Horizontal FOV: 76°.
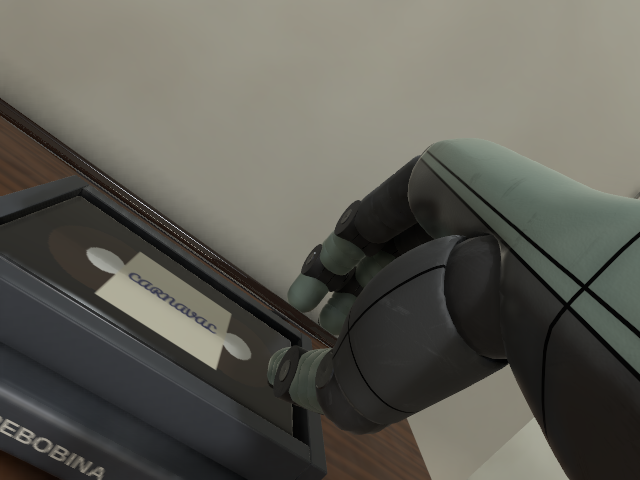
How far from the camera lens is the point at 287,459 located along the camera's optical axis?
0.214 meters

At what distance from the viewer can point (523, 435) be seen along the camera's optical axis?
201.1cm

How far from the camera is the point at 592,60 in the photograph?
50.5 cm

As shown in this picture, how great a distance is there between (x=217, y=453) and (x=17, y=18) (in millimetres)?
500

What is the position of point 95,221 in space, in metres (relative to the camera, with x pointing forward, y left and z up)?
(0.268, 0.147, 0.012)

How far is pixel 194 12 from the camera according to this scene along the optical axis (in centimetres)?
45.3

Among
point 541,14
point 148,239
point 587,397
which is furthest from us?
point 541,14

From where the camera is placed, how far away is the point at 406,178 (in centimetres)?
15.7

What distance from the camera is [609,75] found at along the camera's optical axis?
512mm

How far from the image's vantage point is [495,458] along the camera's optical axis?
2053 mm

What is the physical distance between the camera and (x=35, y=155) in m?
0.401

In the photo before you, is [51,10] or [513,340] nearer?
[513,340]

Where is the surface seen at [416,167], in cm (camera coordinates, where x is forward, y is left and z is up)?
(14.4, -3.4, 2.5)

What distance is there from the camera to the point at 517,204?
0.293ft

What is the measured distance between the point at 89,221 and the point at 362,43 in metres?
0.364

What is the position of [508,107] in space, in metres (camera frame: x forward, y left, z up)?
(0.513, -0.237, 0.166)

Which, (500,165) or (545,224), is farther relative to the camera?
(500,165)

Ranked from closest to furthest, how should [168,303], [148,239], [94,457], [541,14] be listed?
[94,457]
[168,303]
[148,239]
[541,14]

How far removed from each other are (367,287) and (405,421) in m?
0.455

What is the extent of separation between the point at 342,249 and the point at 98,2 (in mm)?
441

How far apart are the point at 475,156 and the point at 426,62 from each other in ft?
1.396

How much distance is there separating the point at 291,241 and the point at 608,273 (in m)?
0.482
